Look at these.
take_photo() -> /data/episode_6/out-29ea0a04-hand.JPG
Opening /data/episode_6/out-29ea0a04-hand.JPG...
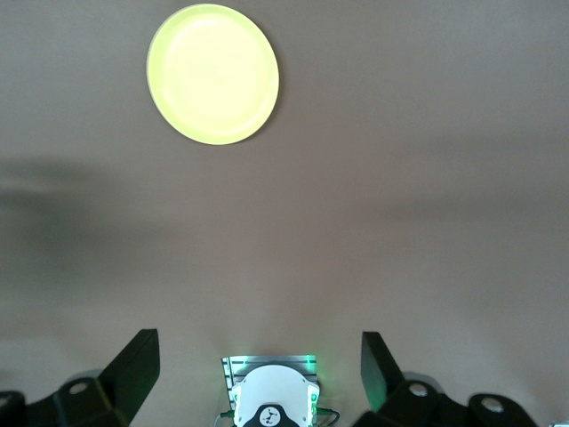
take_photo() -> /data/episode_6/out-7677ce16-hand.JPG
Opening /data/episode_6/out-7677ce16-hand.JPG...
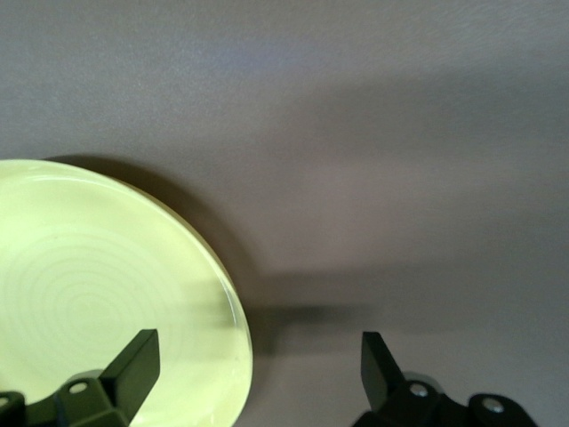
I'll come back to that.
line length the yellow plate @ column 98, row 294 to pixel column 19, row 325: 0.055 meters.
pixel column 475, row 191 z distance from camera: 0.146 meters.
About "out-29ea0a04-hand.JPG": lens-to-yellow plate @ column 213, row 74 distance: 0.492 meters.
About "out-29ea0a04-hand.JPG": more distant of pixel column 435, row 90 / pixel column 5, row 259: Pixel column 5, row 259.
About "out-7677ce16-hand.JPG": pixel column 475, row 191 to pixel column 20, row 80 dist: 0.201 meters.
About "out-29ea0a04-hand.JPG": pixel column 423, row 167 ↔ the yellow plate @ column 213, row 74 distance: 0.346 meters.
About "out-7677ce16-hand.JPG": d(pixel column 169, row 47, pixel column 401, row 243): 0.129 meters.
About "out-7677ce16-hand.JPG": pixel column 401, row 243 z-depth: 0.156 meters.
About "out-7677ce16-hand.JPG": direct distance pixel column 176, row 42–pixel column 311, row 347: 0.155 meters.
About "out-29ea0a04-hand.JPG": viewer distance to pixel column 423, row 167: 0.537 meters.
